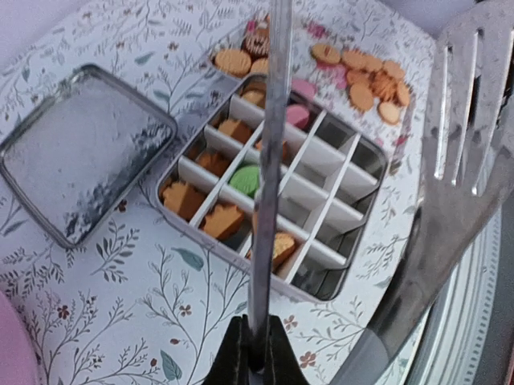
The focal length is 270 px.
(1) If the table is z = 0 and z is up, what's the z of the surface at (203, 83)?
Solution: 0.0 centimetres
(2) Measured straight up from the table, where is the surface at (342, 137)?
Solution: 3.8 centimetres
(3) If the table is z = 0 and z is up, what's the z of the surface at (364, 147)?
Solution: 4.3 centimetres
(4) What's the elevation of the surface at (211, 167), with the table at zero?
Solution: 2.0 centimetres
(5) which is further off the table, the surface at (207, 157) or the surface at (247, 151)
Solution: the surface at (247, 151)
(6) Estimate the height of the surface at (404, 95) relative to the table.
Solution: 1.7 centimetres
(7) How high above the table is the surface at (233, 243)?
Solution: 2.0 centimetres
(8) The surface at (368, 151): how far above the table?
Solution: 4.1 centimetres
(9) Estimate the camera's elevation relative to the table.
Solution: 26.8 centimetres
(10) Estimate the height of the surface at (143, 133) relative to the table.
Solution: 0.0 centimetres
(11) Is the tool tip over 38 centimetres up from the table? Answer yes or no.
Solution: no
